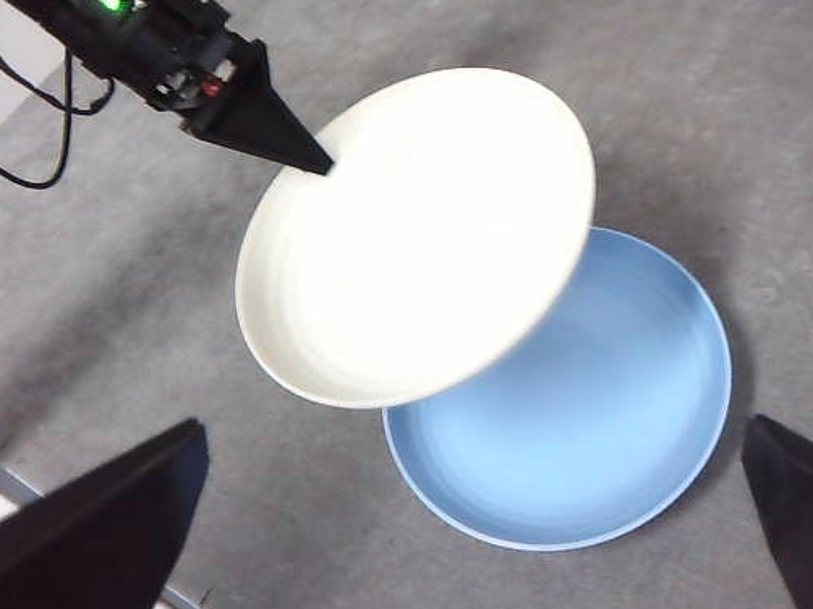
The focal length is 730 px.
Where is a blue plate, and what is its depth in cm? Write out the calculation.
Location: (570, 441)
Opposite edges: (450, 523), (709, 300)
Apparent size = √((709 − 450)² + (523 − 300)²) = 342 px
True size ≈ 18.7 cm
Depth = focal length × true size ÷ apparent size = 730 × 18.7 ÷ 342 = 39.9 cm
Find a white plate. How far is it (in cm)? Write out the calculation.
Location: (394, 271)
Opposite edges: (276, 380), (558, 98)
Apparent size = √((558 − 276)² + (380 − 98)²) = 399 px
True size ≈ 19.4 cm
Depth = focal length × true size ÷ apparent size = 730 × 19.4 ÷ 399 = 35.5 cm
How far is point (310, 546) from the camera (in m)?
0.42
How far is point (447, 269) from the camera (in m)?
0.37
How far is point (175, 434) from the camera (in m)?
0.11
